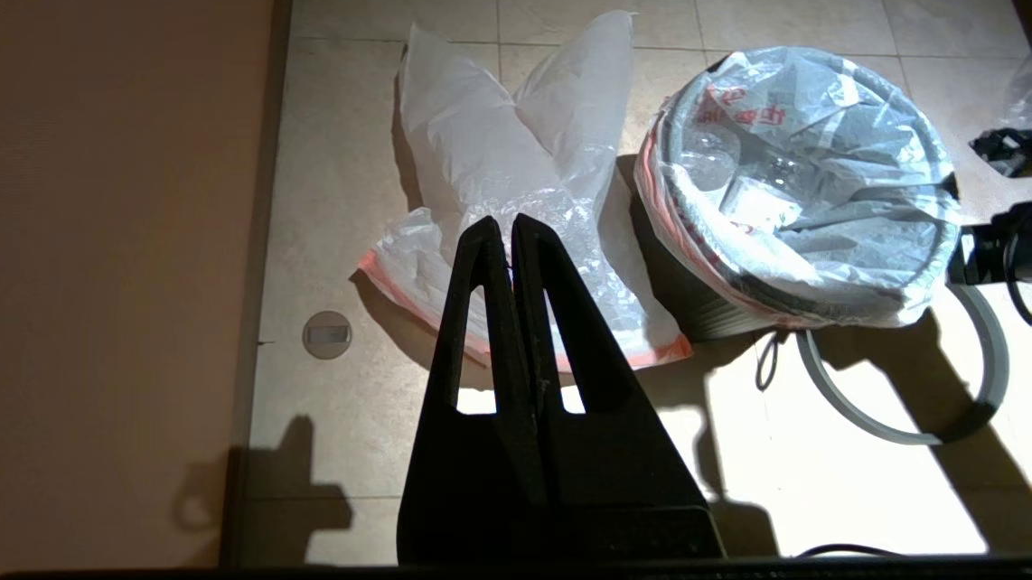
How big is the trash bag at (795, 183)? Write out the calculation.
Physical size ≈ 26.5 cm
Opposite edges: (662, 113), (947, 264)
Apparent size = √((947 − 662)² + (264 − 113)²) = 323 px
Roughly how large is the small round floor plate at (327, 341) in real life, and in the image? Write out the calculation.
Physical size ≈ 6.1 cm
Opposite edges: (327, 311), (327, 359)
Apparent size = 359 − 311 = 48 px
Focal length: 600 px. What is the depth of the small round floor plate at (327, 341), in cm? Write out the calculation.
Distance = focal length × physical size / apparent size = 600 × 6.1 / 48 = 76.2 cm
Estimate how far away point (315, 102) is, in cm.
88.7
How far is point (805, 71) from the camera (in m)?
0.562
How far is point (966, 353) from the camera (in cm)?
76.5
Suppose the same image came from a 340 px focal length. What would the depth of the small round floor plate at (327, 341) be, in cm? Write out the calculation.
Distance = focal length × physical size / apparent size = 340 × 6.1 / 48 = 43.2 cm
